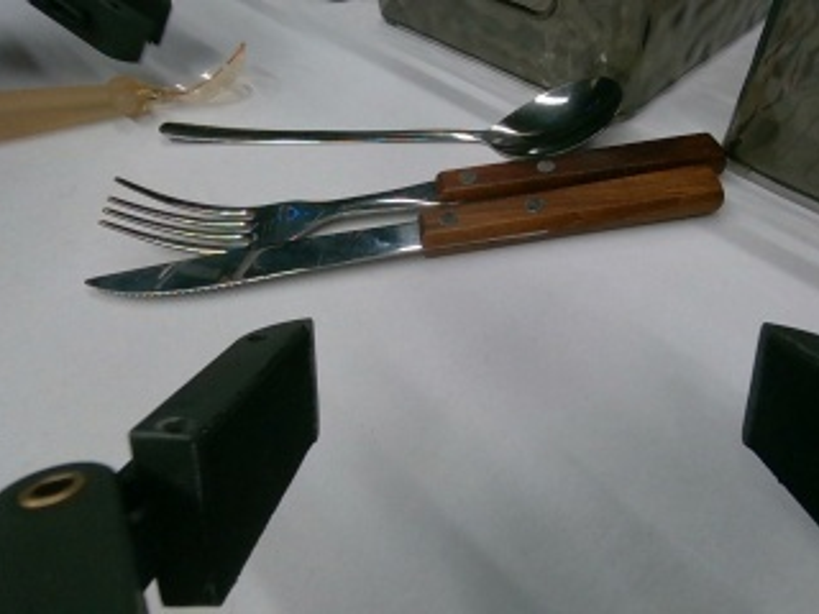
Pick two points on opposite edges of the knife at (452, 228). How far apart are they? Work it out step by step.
Actual size ≈ 20.1 cm
Opposite edges: (91, 285), (720, 186)
Size in the image = √((720 − 91)² + (285 − 186)²) = 637 px
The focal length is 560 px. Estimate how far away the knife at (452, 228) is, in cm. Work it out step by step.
Depth = focal length × actual size / size in the image = 560 × 20.1 / 637 = 17.7 cm
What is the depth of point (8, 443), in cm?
14.5
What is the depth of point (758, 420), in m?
0.090
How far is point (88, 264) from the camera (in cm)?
18.4
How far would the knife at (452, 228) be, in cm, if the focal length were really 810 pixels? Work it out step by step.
Depth = focal length × actual size / size in the image = 810 × 20.1 / 637 = 25.6 cm
